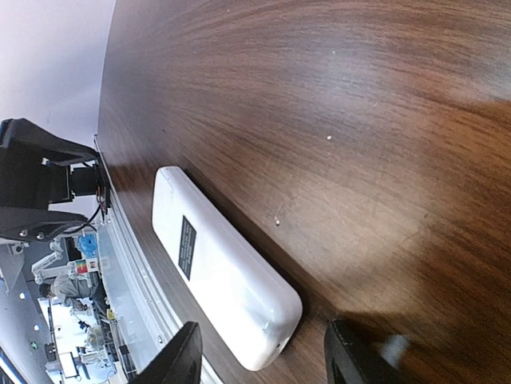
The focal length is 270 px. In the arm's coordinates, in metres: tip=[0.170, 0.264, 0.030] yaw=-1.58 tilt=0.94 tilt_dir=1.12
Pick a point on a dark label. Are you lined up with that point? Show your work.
Dark label: at (188, 234)
Spot straight below the gripper: (273, 330)
Offset right in the picture ≈ -0.064 m
Offset up in the picture ≈ 0.029 m
Picture right, in the arm's axes = (cos(yaw), sin(yaw)) = (cos(-1.58), sin(-1.58)) = (-0.009, -1.000)
Picture up, in the arm's axes = (-sin(yaw), cos(yaw)) = (1.000, -0.009)
Move = offset right × picture right + offset up × picture up = -0.064 × (-0.009, -1.000) + 0.029 × (1.000, -0.009) = (0.030, 0.064) m
Target = tip + move = (0.170, 0.264) + (0.030, 0.064) = (0.200, 0.328) m
Distance to move = √(0.030² + 0.064²) = 0.071 m
Lined up (within 0.02 m)? 0.071 ≥ 0.02, so no
